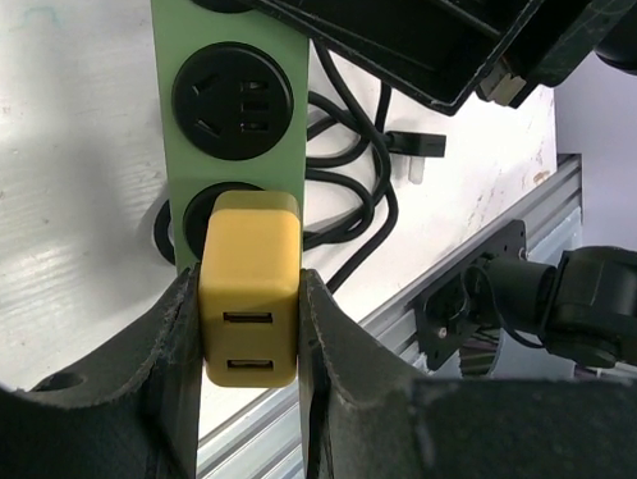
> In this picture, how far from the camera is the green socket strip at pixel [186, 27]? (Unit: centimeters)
Approximately 13.3 centimeters.
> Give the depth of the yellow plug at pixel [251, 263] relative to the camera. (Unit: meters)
Around 0.124 meters.
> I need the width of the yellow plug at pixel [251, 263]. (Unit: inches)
My estimate is 0.9 inches.
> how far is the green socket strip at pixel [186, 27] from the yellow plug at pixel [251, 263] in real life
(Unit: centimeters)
roughly 6.5 centimeters
